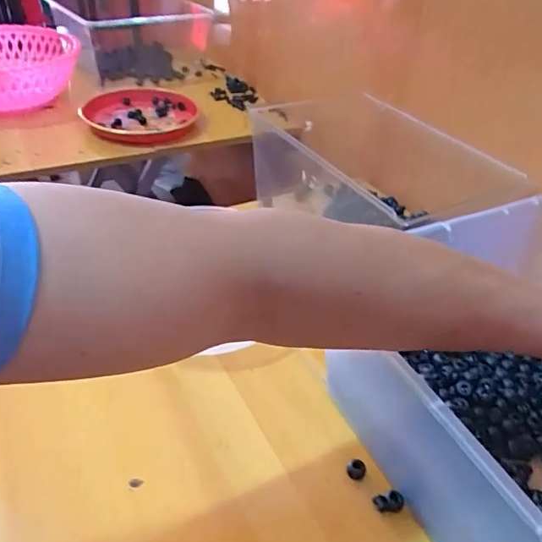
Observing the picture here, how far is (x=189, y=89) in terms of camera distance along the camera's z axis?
1093 mm

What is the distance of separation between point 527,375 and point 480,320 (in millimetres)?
238

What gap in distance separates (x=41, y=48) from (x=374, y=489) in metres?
1.099

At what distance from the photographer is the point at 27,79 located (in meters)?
0.882

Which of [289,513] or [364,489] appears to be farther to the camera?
[289,513]

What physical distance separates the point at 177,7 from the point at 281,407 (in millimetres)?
1088

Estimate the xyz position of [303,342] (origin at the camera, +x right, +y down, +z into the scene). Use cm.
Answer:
(1.9, 4.2, 28.2)

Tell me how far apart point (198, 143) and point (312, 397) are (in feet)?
1.917

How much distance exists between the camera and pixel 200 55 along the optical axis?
1.313 m

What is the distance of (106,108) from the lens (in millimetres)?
954

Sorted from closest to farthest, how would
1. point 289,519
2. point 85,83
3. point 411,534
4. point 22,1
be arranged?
point 411,534, point 289,519, point 85,83, point 22,1

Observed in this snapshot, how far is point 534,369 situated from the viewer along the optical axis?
18.80 inches

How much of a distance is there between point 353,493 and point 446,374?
0.476 ft

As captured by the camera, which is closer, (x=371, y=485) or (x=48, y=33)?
(x=371, y=485)

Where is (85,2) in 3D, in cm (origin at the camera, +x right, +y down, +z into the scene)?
(-56.1, -81.5, 143.2)

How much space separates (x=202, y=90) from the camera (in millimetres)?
1104

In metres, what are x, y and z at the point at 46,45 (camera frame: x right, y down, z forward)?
(-0.492, -0.494, 1.034)

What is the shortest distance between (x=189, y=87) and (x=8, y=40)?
1.287 ft

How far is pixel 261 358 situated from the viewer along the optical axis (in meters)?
0.481

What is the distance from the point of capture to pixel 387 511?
1.245ft

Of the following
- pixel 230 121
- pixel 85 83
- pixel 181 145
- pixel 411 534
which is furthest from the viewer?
pixel 85 83

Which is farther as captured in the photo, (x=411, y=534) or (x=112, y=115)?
(x=112, y=115)

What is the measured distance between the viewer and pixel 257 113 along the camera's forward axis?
96.6cm
